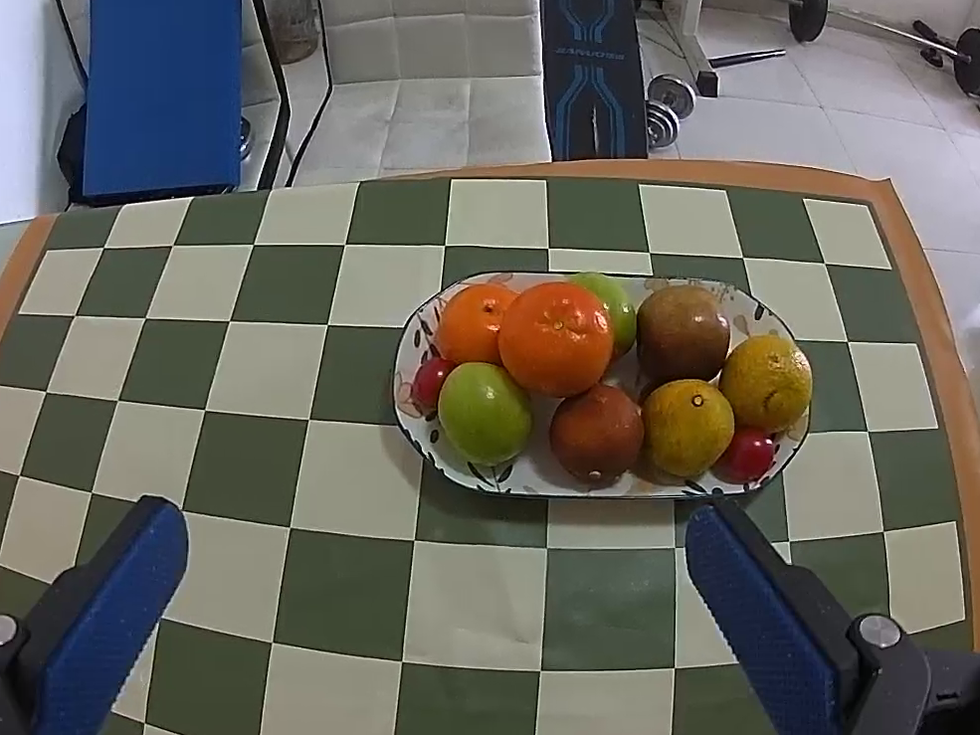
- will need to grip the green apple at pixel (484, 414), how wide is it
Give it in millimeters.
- Roughly 61 mm.
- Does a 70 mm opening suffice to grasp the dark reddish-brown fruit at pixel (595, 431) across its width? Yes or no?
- yes
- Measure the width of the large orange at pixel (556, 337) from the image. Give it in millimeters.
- 63 mm
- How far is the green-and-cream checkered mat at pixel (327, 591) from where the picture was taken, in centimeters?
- 33.9 cm.
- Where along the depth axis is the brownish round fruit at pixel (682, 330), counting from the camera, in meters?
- Depth: 0.344 m.
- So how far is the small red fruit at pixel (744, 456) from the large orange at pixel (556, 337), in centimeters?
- It's about 14.0 cm.
